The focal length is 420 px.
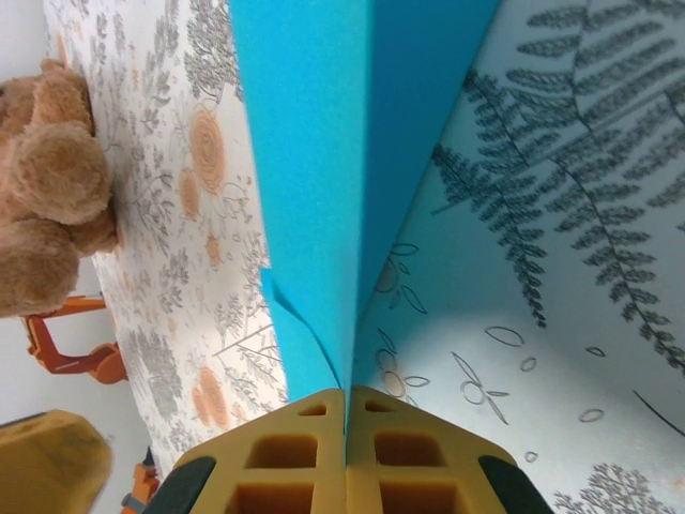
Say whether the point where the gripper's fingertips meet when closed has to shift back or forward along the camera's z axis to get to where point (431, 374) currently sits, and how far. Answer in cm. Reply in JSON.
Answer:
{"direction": "forward", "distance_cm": 2.9}

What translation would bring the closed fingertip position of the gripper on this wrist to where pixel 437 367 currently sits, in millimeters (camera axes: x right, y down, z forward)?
(26, -2, 27)

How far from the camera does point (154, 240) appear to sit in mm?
322

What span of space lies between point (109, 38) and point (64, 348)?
50.2 centimetres

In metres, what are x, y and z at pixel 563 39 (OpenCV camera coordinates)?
(0.040, -0.040, 0.077)

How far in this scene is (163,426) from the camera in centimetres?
46.2

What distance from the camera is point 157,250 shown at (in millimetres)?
320

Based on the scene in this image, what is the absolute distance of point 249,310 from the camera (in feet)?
0.694

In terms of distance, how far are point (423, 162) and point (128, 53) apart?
0.255 m

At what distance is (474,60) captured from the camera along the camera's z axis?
91 mm

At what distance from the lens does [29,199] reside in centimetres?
29.3

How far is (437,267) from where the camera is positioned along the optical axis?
0.112 m

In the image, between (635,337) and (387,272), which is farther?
(387,272)

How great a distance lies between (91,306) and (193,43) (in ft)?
1.937

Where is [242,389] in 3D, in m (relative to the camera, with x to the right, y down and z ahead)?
(-0.059, 0.077, 0.244)

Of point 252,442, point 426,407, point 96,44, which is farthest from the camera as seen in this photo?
point 96,44

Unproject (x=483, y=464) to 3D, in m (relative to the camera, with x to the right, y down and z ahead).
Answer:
(0.021, 0.031, 0.062)

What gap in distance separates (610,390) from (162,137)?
25.9 cm

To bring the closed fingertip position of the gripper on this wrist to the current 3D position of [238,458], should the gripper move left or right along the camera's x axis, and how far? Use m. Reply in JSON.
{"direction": "left", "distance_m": 0.017}

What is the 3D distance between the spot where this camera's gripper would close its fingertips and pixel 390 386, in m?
0.048

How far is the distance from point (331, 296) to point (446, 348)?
4.0 centimetres

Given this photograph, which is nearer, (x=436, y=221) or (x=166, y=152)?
(x=436, y=221)

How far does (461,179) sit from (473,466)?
0.207ft

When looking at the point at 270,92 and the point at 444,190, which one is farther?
the point at 270,92

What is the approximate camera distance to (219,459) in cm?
6.4

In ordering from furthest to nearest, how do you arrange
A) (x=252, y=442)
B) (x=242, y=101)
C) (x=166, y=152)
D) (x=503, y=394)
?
(x=166, y=152) > (x=242, y=101) > (x=503, y=394) > (x=252, y=442)

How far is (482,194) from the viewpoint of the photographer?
9.7 centimetres
